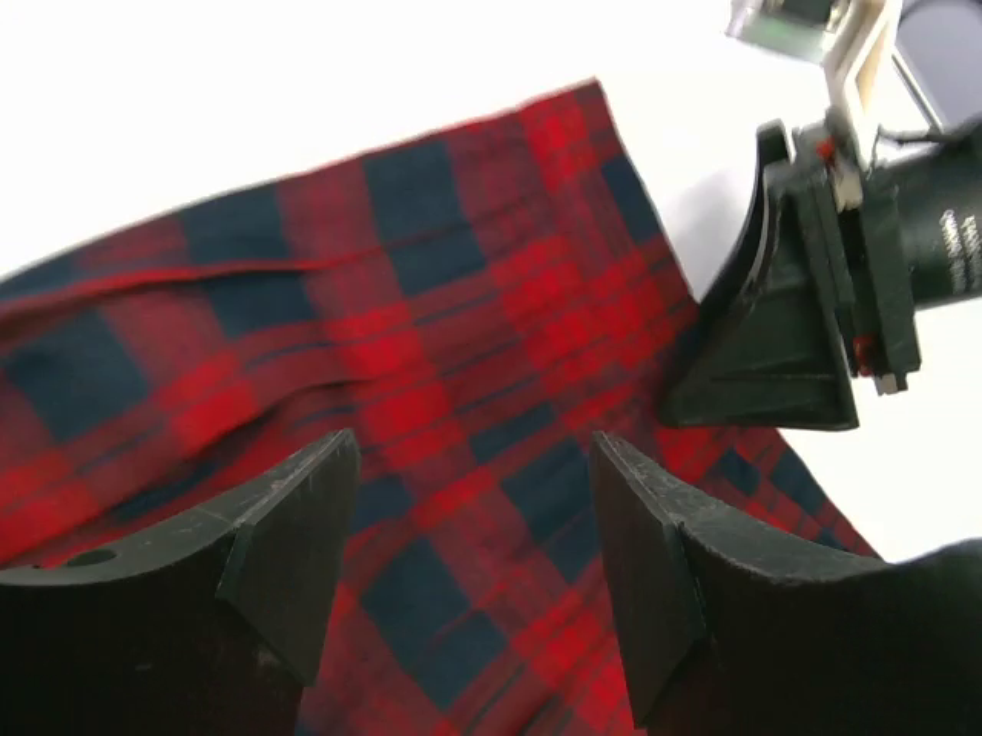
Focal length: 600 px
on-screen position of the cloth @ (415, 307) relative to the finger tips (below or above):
above
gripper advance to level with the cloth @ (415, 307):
12 cm
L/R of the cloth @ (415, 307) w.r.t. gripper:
left
